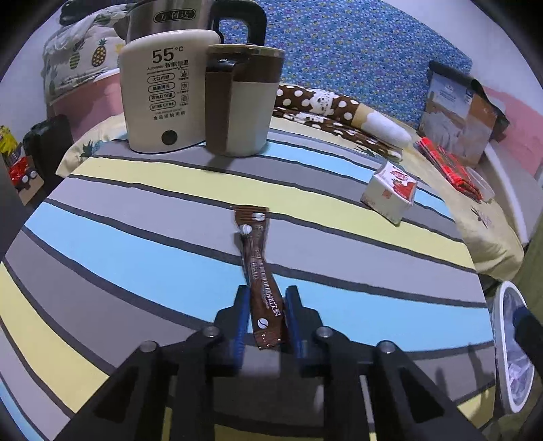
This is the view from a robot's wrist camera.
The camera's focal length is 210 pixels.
What's the camera's distance to the surface at (401,286) in m? Round it.
0.15 metres
Check whether the distance from the camera to the surface at (407,191) is below 0.4 metres.
yes
which is deeper the surface at (305,72) or the surface at (201,203)
the surface at (305,72)
Measured from the camera, is the surface at (197,217) farther than the surface at (169,128)?
no
Any idea how far the surface at (201,203) is from the surface at (407,191) in m? Round it.
0.21 metres
